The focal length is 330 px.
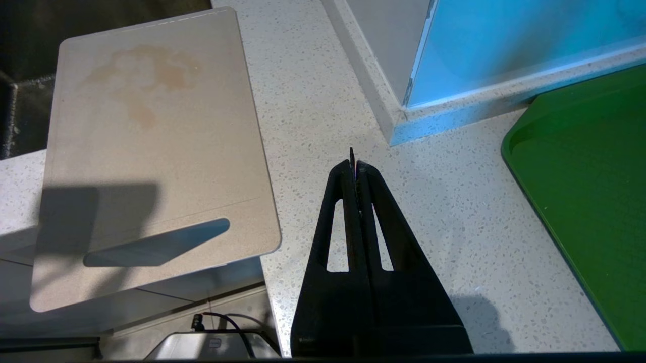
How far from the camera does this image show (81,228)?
13.76 inches

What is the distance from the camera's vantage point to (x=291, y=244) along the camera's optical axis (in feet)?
1.106

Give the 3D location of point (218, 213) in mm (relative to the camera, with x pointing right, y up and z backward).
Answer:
(-116, -32, -352)

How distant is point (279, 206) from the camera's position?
0.354 metres

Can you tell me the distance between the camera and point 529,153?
0.366 metres

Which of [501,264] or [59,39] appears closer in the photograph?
[501,264]

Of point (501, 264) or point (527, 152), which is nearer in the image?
point (501, 264)

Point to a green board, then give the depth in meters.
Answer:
(585, 191), 0.346 meters

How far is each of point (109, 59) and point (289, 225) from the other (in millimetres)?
357

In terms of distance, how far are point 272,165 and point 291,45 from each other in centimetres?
18.9

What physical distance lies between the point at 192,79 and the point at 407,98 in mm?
284

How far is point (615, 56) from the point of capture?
1.198 ft

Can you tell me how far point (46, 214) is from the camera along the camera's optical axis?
14.05 inches

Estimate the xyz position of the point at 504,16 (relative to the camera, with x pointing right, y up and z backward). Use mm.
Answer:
(148, 138, -263)

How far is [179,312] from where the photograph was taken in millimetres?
1094

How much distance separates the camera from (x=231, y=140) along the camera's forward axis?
389 mm

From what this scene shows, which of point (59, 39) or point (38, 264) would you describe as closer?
point (38, 264)

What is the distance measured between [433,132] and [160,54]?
1.261ft
